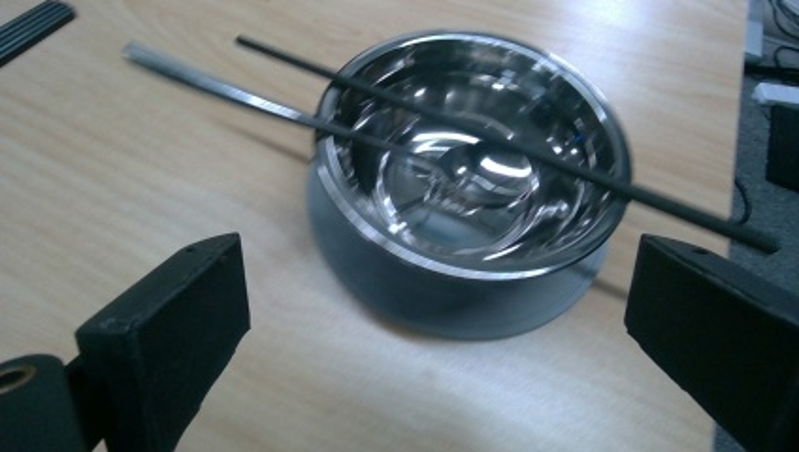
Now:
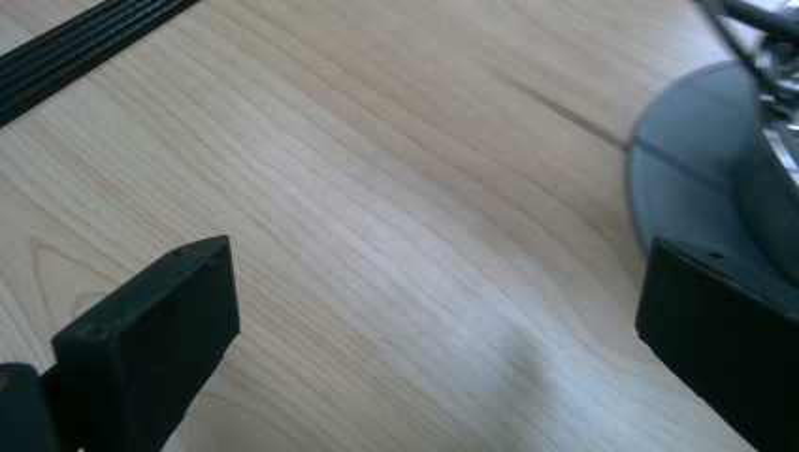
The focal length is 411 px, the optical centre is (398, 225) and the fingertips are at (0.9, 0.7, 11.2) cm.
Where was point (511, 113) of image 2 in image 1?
[226, 151]
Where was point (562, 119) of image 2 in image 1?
[265, 148]
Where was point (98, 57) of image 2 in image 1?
out of view
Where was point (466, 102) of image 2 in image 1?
[192, 148]
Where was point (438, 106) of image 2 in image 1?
[169, 155]
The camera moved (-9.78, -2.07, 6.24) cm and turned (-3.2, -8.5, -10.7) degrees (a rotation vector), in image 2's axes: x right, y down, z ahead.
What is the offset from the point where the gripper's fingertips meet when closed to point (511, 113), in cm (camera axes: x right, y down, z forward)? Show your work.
Same point in image 1: (226, 151)
Lens distortion: small
With the camera's turn undone = (226, 151) rotated by (3.2, 8.5, 10.7) degrees = (310, 107)
Disparity in x = 310 - 511 = -201 px
Pixels from centre = 310 - 398 = -88 px
Depth = (focal length * move right - pixels from centre * move ahead) / disparity = (411 * (-9.78) - (-88) * 6.24) / (-201) = (-4019.58 - (-549.12)) / (-201) = -3470.46 / (-201) = 17.3 cm
Right of the camera = (x - centre x) * depth / focal length = (511 - 398) * 17.3 / 411 = 4.8 cm
Down from the camera = (y - centre y) * depth / focal length = (113 - 225) * 17.3 / 411 = -4.7 cm
From the fingertips = (right, down, depth) - fingertips = (4.8, -4.7, 17.3) - (0.9, 0.7, 11.2) = (3.9, -5.4, 6.1) cm
Between the fingers? no
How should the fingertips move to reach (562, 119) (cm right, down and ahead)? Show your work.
Same point in image 1: (265, 148)
Lens distortion: small
With the camera's turn undone = (265, 148) rotated by (3.2, 8.5, 10.7) degrees = (346, 110)
Disparity in x = 346 - 562 = -216 px
Pixels from centre = 346 - 398 = -52 px
Depth = (focal length * move right - pixels from centre * move ahead) / disparity = (411 * (-9.78) - (-52) * 6.24) / (-216) = (-4019.58 - (-324.48)) / (-216) = -3695.1 / (-216) = 17.1 cm
Right of the camera = (x - centre x) * depth / focal length = (562 - 398) * 17.1 / 411 = 6.8 cm
Down from the camera = (y - centre y) * depth / focal length = (119 - 225) * 17.1 / 411 = -4.4 cm
From the fingertips = (right, down, depth) - fingertips = (6.8, -4.4, 17.1) - (0.9, 0.7, 11.2) = (5.9, -5.1, 5.9) cm
Between the fingers? no
